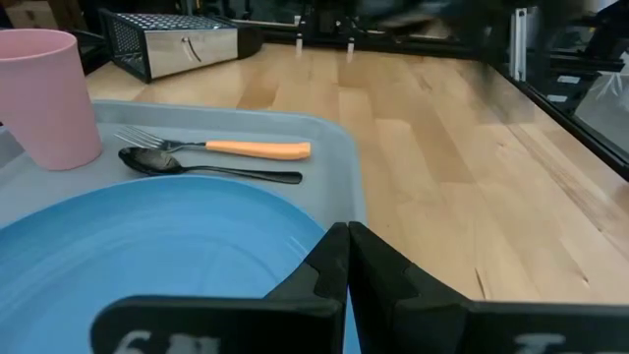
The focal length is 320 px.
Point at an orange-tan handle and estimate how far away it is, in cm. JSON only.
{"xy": [267, 150], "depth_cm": 33.7}
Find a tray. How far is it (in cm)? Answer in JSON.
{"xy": [33, 187], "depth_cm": 27.5}
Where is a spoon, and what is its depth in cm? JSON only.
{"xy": [151, 161], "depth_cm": 29.8}
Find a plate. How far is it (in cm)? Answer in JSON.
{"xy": [182, 235], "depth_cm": 24.5}
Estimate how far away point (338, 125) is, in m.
0.375
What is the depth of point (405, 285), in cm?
6.3
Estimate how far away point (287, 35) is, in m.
0.665
